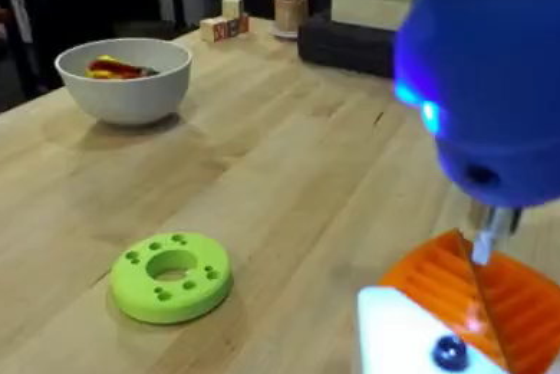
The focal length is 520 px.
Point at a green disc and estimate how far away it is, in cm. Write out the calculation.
Location: (170, 272)
Endpoints: (111, 278), (231, 278)
Apparent span = 231 - 111 = 120 px
True span ~ 8.7 cm
Depth = focal length * true span / apparent span = 520 * 8.7 / 120 = 37.7 cm
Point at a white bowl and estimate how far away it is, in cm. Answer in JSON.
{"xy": [125, 101], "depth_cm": 57.6}
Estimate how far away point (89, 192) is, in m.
0.514
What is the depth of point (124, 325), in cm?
37.5
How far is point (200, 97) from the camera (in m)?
0.716
